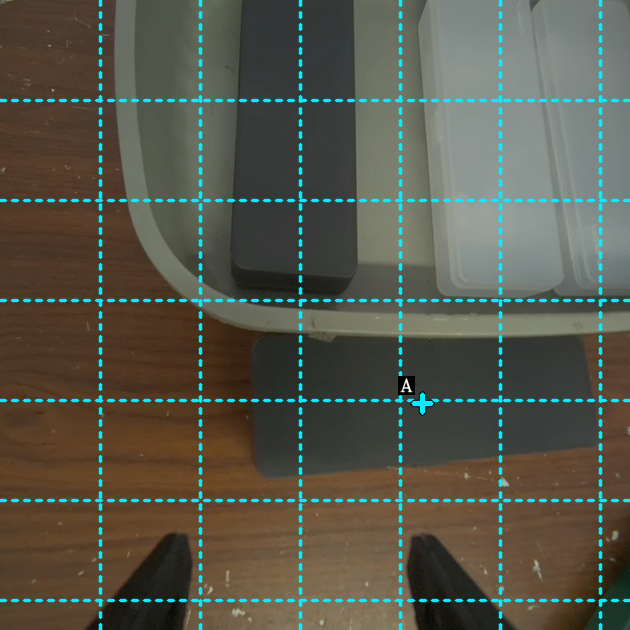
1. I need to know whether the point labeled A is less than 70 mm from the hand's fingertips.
no
